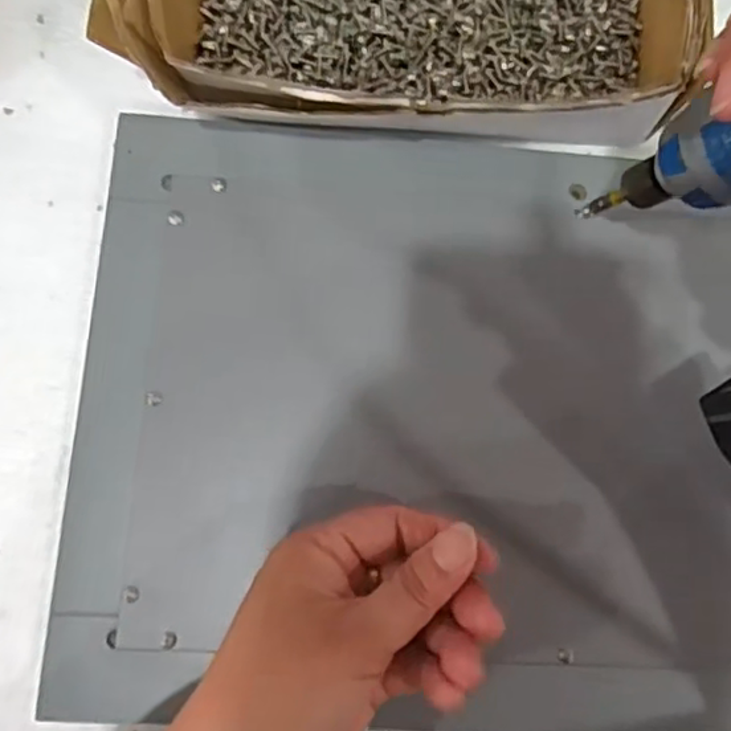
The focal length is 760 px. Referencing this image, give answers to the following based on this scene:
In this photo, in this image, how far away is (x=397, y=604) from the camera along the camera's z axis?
0.272 meters

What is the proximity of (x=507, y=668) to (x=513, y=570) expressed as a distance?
4.0 centimetres

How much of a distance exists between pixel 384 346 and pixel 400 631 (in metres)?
0.123

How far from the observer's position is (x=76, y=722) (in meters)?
0.336

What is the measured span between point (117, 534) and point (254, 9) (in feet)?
0.777

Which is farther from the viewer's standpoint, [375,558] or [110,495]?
[110,495]

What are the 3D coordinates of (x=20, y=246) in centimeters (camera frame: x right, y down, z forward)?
(-15.2, -5.4, 35.5)

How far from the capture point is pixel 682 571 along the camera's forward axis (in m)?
0.321

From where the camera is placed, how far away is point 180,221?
1.135 ft

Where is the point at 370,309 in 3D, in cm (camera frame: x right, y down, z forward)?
(0.4, -2.6, 34.3)

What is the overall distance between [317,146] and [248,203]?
0.134 ft

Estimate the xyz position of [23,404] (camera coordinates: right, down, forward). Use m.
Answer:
(-0.146, 0.016, 0.347)

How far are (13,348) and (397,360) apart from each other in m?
0.167

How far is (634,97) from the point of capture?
297mm

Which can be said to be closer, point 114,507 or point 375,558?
point 375,558

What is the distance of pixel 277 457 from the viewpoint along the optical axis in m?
0.337

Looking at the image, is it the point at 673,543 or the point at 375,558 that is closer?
the point at 375,558

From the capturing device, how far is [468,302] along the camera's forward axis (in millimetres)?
342

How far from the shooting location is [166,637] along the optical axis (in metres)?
0.326

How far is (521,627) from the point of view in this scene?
1.057 ft

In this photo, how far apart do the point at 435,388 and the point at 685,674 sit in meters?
0.161
